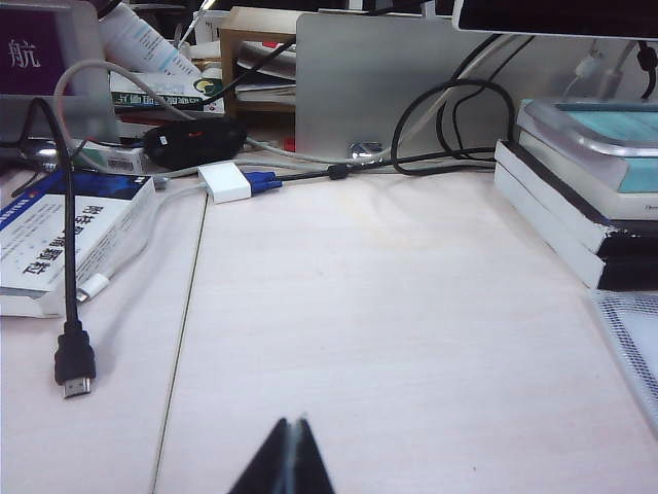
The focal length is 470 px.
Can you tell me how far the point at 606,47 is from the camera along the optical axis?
0.494 m

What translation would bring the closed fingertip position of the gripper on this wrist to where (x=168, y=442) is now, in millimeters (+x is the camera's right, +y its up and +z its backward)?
(-79, -63, -148)

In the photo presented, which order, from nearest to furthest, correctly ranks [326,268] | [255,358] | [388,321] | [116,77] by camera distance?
[255,358]
[388,321]
[326,268]
[116,77]

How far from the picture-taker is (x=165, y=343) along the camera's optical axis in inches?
11.85

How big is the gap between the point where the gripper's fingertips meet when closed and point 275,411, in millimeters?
178

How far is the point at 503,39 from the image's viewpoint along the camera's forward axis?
0.492 metres

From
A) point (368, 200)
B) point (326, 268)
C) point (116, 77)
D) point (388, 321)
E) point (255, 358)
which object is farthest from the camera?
point (116, 77)

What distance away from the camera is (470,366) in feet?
0.986

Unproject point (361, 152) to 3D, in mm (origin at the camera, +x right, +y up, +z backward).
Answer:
(28, 115, -562)

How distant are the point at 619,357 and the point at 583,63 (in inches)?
13.45

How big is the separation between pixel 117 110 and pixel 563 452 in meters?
0.535

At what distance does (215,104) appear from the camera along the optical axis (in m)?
0.554

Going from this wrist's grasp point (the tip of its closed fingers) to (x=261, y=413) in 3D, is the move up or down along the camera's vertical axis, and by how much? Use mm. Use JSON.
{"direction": "down", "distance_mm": 54}

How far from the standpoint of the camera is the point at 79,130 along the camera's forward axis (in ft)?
1.674

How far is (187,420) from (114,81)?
436mm

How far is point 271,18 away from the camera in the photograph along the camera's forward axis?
622mm

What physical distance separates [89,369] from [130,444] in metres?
0.054

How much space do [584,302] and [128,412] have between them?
32.8 cm

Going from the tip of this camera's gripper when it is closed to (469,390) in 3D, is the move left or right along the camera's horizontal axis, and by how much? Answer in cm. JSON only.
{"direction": "right", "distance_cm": 8.9}

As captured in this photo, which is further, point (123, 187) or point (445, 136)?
point (445, 136)

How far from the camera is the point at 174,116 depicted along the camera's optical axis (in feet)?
1.752

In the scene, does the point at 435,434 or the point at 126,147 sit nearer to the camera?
the point at 435,434

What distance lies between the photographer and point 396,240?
424mm

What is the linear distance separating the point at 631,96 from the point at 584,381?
38.1cm

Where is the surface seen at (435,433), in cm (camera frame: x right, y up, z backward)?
(5.4, -10.2, -25.8)

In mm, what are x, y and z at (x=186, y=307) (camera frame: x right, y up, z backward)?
(-107, -42, -332)

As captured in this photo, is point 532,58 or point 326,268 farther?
point 532,58
